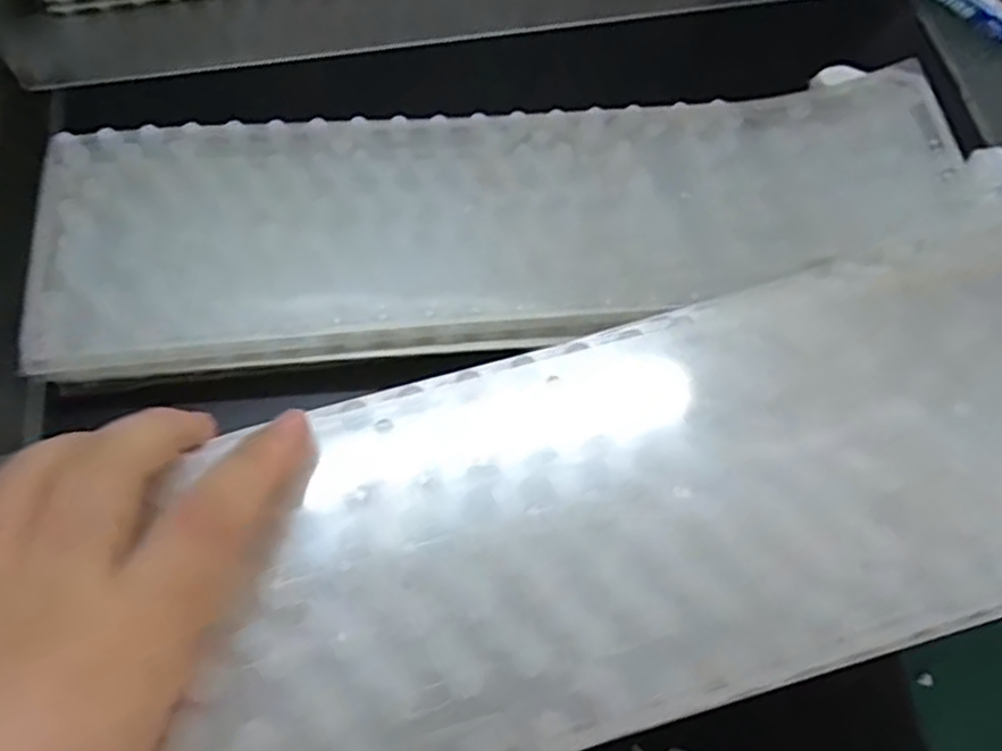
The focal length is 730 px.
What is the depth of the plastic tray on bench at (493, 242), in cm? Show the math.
Endpoints: (32, 254), (959, 178)
Actual span ~ 41.2 cm
Span in the image = sqrt((959 - 32)**2 + (254 - 178)**2) = 930 px
Distance from the camera = focal length * actual span / span in the image = 730 * 41.2 / 930 = 32.3 cm
